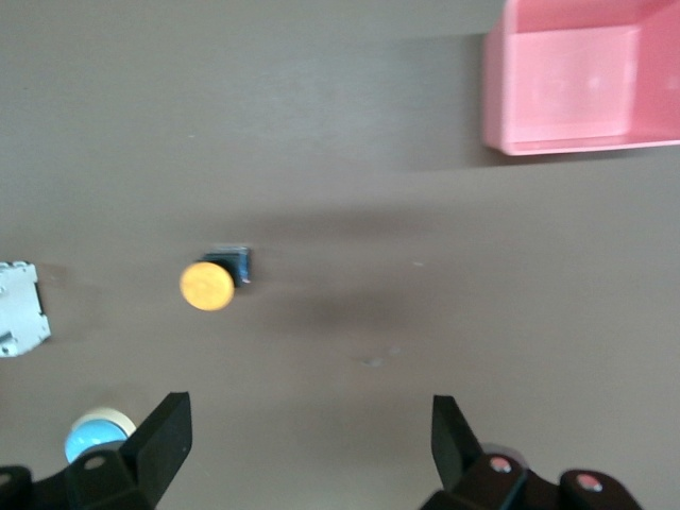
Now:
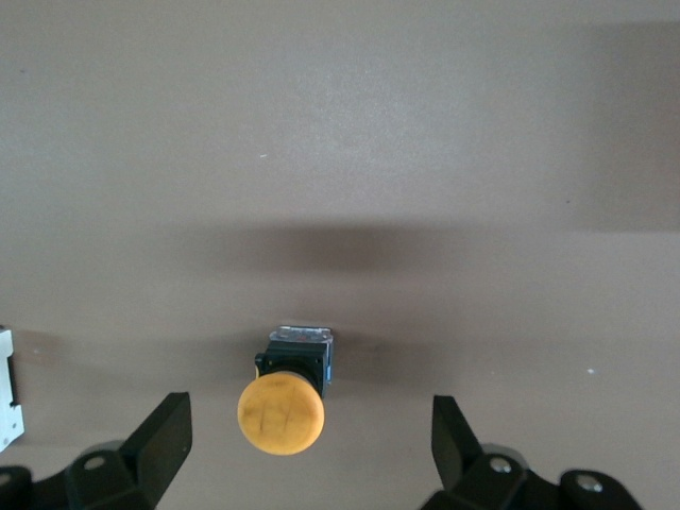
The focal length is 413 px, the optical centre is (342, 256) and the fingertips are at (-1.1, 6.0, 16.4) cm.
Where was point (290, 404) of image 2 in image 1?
[211, 279]
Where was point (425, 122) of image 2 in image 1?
[293, 108]
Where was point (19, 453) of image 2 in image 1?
[49, 348]
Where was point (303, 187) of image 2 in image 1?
[219, 155]
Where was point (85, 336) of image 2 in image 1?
[85, 265]
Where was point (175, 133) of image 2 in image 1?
[133, 124]
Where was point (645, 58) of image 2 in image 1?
[430, 60]
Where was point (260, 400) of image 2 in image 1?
[193, 277]
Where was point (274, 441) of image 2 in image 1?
[204, 301]
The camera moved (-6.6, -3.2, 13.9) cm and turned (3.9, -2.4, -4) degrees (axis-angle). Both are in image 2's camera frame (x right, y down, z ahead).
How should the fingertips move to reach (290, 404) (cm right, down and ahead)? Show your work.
Same point in image 1: (211, 279)
Lens distortion: small
Corrected for the turn = (211, 279) rotated by (-3.9, 2.4, 4) degrees = (227, 298)
Parallax in y = 298 - 404 = -106 px
Pixels from centre = 298 - 256 = 42 px
Depth = (focal length × move down - pixels from centre × move ahead) / parallax = (413 × (-3.2) - 42 × 13.9) / (-106) = (-1321.6 - 583.8) / (-106) = -1905.4 / (-106) = 18.0 cm
Right of the camera = (x - centre x) × depth / focal length = (290 - 342) × 18.0 / 413 = -2.3 cm
Down from the camera = (y - centre y) × depth / focal length = (404 - 256) × 18.0 / 413 = 6.5 cm
From the fingertips = (right, down, depth) - fingertips = (-2.3, 6.5, 18.0) - (-1.1, 6.0, 16.4) = (-1.2, 0.5, 1.6) cm
Would the fingertips close on that exact spot? maybe
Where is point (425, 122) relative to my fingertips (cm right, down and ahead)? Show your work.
Same point in image 1: (293, 108)
Lens distortion: small
Corrected for the turn = (293, 108) rotated by (-3.9, 2.4, 4) degrees = (321, 137)
Parallax in x = 321 - 425 = -104 px
Pixels from centre = 321 - 342 = -21 px
Depth = (focal length × move right - pixels from centre × move ahead) / parallax = (413 × (-6.6) - (-21) × 13.9) / (-104) = (-2725.8 - (-291.9)) / (-104) = -2433.9 / (-104) = 23.4 cm
Right of the camera = (x - centre x) × depth / focal length = (425 - 342) × 23.4 / 413 = 4.7 cm
Down from the camera = (y - centre y) × depth / focal length = (122 - 256) × 23.4 / 413 = -7.6 cm
From the fingertips = (right, down, depth) - fingertips = (4.7, -7.6, 23.4) - (-1.1, 6.0, 16.4) = (5.8, -13.6, 7.0) cm
Would the fingertips close on that exact spot? no
